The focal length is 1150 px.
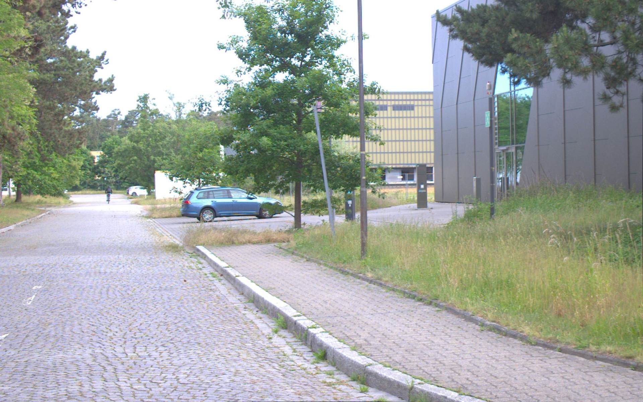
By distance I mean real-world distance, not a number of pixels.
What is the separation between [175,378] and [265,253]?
1502cm

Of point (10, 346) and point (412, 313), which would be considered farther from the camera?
point (412, 313)

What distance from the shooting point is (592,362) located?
9237mm

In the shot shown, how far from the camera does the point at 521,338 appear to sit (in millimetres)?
10429

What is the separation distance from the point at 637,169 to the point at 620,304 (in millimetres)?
29380

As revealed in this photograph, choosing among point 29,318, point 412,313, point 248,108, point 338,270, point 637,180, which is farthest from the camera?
point 637,180

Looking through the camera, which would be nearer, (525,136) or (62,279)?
(62,279)

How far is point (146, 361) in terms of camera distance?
1014 centimetres

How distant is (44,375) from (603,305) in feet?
16.2

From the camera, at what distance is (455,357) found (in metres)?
9.92

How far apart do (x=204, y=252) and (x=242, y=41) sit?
22.6 ft

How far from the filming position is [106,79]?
65735 millimetres

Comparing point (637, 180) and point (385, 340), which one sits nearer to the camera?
point (385, 340)

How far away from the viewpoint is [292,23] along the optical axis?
96.2 ft

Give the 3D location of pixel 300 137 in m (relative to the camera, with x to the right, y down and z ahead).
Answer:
(-0.48, -1.46, 28.53)

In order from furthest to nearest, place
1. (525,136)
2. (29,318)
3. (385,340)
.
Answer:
1. (525,136)
2. (29,318)
3. (385,340)

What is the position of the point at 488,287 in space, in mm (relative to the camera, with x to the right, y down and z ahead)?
(1945, 1032, 13209)

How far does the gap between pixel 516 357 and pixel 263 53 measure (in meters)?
21.9

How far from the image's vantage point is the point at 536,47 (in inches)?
723

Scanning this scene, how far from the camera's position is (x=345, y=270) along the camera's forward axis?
18.6 metres

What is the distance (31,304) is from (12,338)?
3664 mm

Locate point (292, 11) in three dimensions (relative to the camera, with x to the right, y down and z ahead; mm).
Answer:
(-683, -4688, 29186)

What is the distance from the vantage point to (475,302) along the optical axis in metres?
12.3
